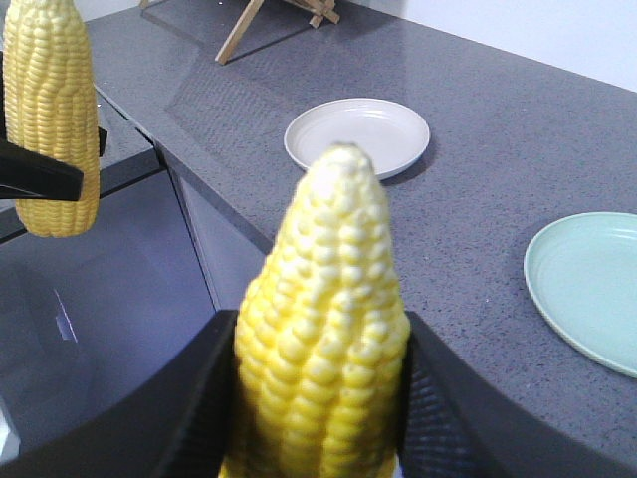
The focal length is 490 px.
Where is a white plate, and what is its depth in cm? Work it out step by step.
Pixel: (388, 129)
Edges: (288, 127), (426, 145)
Apparent size = √((426 - 288)² + (145 - 127)²) = 139 px
Actual size ≈ 20.5 cm
Distance from the camera = focal length × actual size / apparent size = 490 × 20.5 / 139 = 72.3 cm
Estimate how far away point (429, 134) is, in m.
0.69
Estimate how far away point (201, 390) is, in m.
0.08
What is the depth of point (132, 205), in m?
0.80
